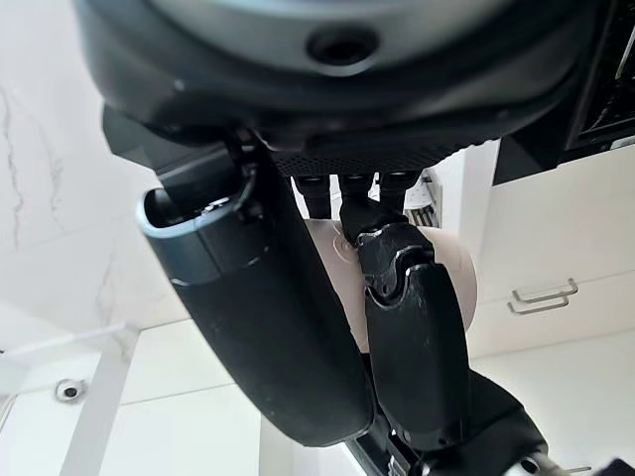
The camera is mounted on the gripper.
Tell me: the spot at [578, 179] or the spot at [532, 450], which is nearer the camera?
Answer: That would be the spot at [532, 450].
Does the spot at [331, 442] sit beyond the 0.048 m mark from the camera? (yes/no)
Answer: Yes.
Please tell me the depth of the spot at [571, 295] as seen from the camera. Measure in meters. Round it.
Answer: Around 0.73 m.
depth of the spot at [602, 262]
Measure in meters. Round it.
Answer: I'd say 0.63 m.
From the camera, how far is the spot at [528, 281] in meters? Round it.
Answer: Its depth is about 0.67 m.
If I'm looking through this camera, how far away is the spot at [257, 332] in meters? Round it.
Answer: It's roughly 0.07 m from the lens.
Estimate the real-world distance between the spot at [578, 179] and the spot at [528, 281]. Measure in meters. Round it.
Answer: Around 0.29 m, point to point.
